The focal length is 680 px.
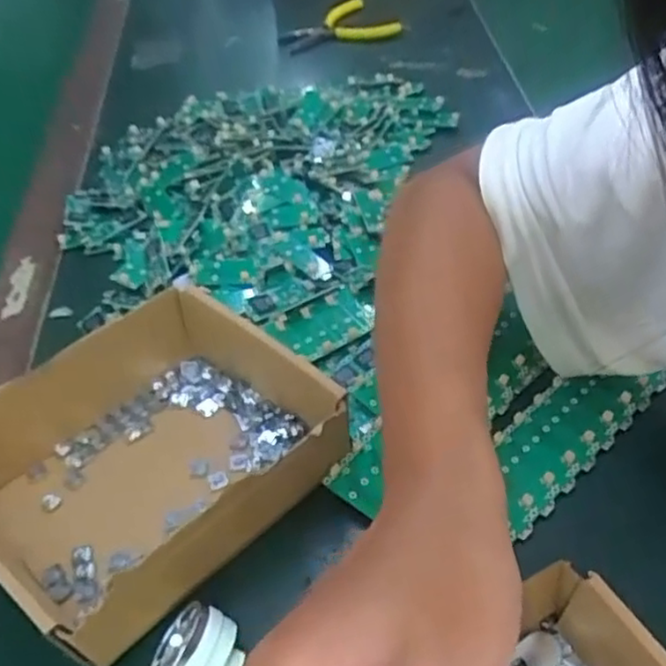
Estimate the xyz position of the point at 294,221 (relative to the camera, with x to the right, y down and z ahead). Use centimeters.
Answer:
(-2.6, -8.0, 52.2)

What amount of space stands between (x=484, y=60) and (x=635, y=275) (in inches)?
18.10

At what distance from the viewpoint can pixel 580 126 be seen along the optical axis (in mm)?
317

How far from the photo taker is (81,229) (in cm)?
55.5

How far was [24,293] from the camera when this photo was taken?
0.514 meters

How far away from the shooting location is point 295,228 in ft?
1.699

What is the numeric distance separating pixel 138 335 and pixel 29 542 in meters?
0.127

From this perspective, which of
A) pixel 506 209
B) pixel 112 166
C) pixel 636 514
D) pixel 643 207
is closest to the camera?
pixel 643 207

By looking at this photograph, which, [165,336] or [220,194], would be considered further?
[220,194]

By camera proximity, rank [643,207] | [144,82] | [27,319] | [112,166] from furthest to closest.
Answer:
[144,82], [112,166], [27,319], [643,207]

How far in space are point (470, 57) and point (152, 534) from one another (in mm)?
558

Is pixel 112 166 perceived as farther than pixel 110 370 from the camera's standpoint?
Yes

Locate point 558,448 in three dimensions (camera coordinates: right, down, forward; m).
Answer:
(0.125, 0.064, 0.363)

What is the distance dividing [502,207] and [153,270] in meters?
0.260

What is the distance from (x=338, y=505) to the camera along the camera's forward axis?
356 mm

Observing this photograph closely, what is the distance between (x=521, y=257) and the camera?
1.130 ft

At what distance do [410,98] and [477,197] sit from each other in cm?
31.3

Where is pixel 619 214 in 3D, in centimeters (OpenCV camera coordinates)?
(12.8, -5.3, 29.9)

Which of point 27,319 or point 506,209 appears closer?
point 506,209

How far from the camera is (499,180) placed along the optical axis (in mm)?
337

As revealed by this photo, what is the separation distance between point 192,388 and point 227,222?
0.532 ft

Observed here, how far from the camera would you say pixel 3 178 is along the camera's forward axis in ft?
4.219

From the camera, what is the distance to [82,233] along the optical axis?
55.4 cm
